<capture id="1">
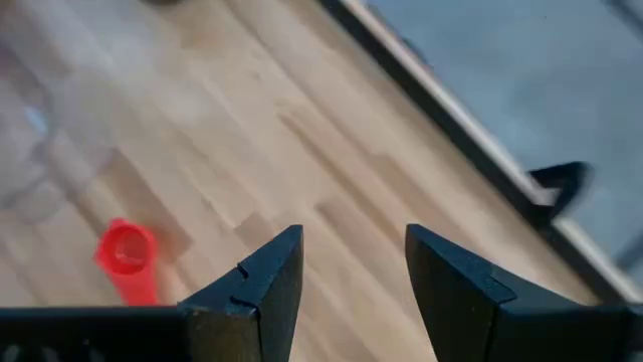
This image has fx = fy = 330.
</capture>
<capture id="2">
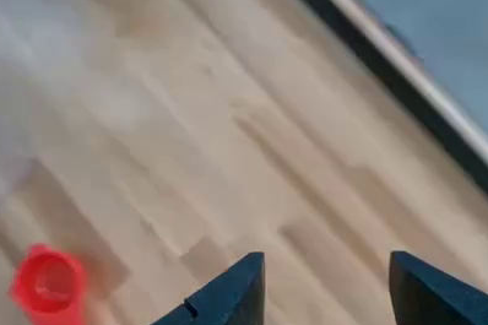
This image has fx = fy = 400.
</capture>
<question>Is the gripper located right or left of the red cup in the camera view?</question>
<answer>right</answer>
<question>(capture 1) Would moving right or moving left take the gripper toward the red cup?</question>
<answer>left</answer>
